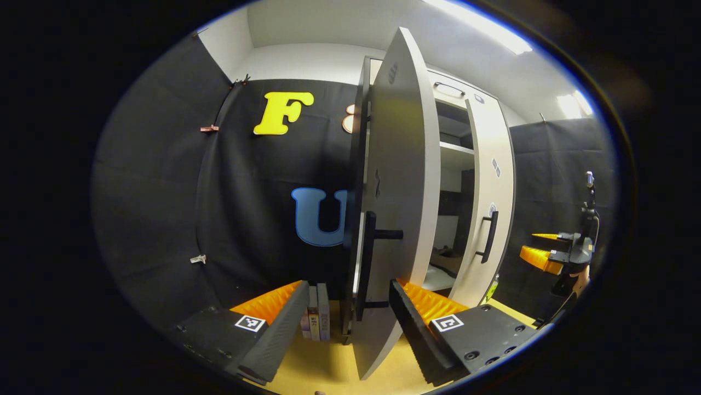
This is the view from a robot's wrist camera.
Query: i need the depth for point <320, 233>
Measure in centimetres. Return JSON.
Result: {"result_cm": 87}
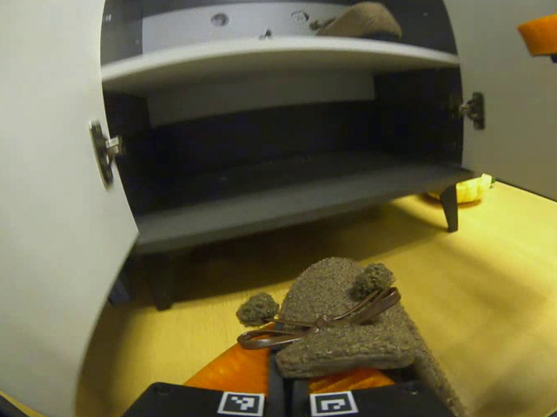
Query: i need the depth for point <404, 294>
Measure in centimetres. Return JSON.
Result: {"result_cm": 28}
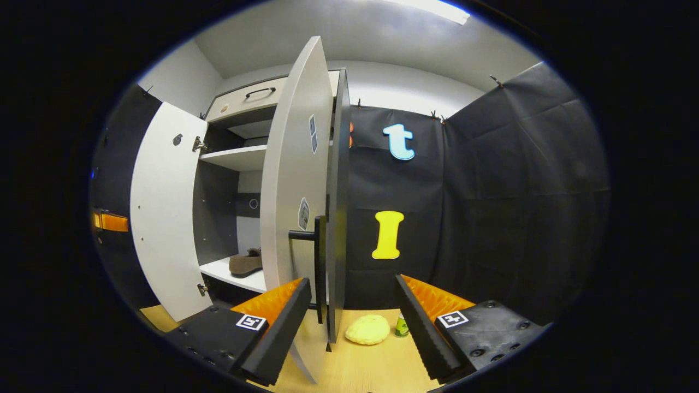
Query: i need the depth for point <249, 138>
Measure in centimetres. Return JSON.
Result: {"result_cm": 71}
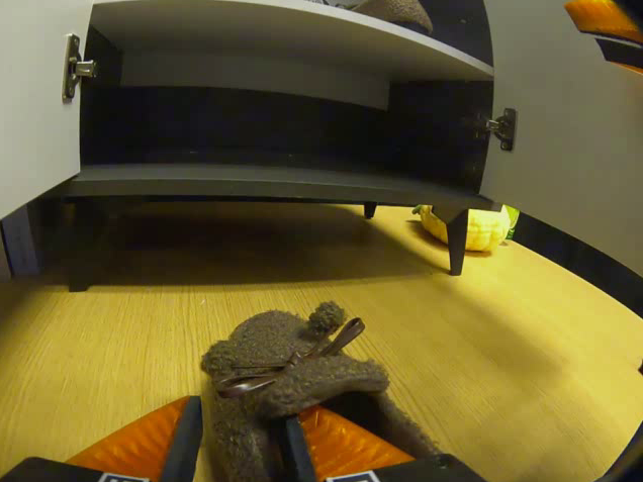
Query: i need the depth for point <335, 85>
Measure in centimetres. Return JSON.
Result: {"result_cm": 50}
